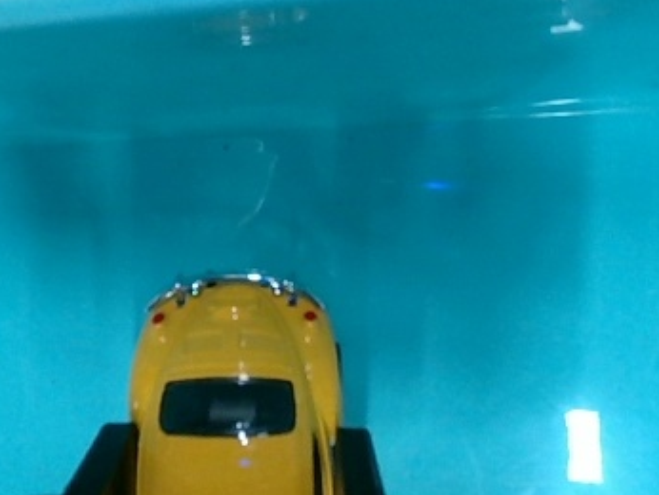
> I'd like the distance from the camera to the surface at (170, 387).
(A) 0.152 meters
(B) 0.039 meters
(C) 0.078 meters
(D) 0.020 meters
A
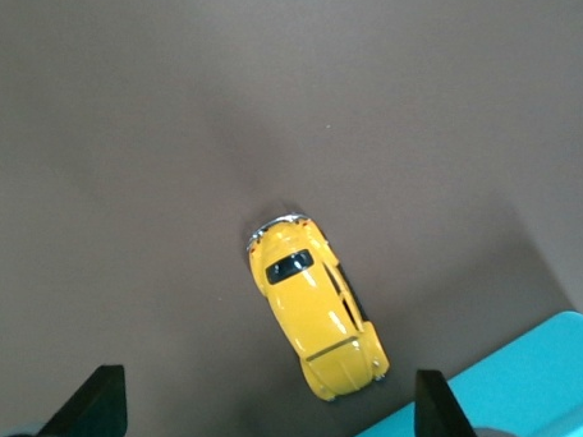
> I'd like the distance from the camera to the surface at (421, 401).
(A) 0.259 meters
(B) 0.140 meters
B
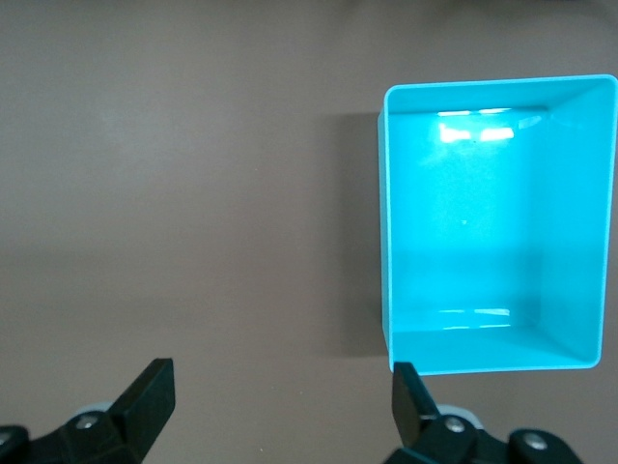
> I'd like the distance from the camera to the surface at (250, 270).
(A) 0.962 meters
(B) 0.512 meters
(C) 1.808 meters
B
